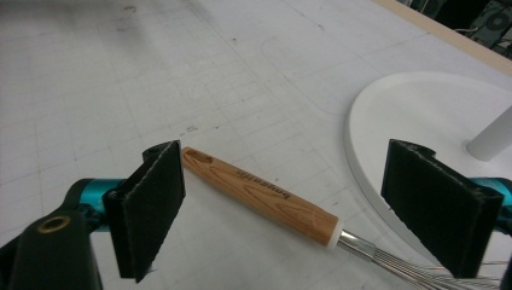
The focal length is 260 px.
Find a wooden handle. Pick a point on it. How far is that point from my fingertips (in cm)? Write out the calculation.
Where the fingertips would meet: at (276, 165), depth ≈ 11.2 cm
Wooden handle: at (267, 198), depth ≈ 15.9 cm
Forward = object depth - fingertip depth = 15.9 - 11.2 = 4.7 cm
Right of the fingertips ≈ -0.2 cm
Down from the fingertips ≈ 2.4 cm
Distance = sqrt(forward^2 + right^2 + down^2) = sqrt(4.7^2 + (-0.2)^2 + 2.4^2) = 5.3 cm
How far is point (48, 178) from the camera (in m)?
0.182
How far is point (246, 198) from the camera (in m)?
0.163
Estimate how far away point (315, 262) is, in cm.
15.4
